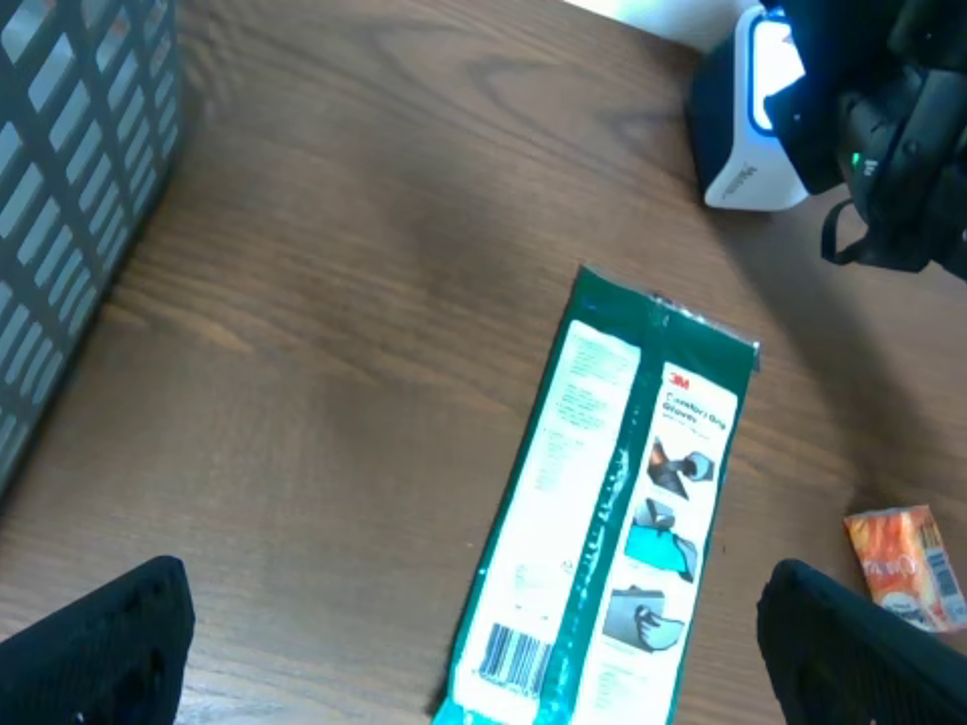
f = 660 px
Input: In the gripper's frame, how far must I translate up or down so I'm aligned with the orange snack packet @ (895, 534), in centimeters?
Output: The TCP, moving up or down in the end effector's frame to center on the orange snack packet @ (895, 534), needs to go 20.9 cm down.
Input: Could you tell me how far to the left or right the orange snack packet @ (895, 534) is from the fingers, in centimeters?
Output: Roughly 27.1 cm to the right for the orange snack packet @ (895, 534).
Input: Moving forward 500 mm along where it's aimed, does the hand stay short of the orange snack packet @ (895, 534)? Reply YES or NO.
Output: NO
